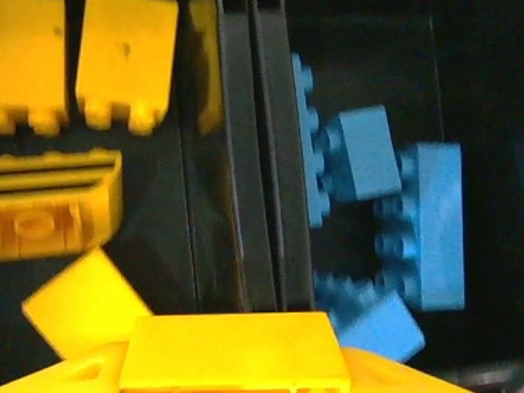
Someone sees this photo directly on a screen. Which half, right or left, should they look at to find the yellow lego at [125, 65]? -> left
If the blue brick at [419, 246] were pushed sideways until it fit snugly against the yellow lego at [125, 65], which way would it travel in the photo, left or right? -> left
Suppose a half-photo thumbnail must exclude the blue brick at [419, 246]. Which half, right or left, should it show? -> left
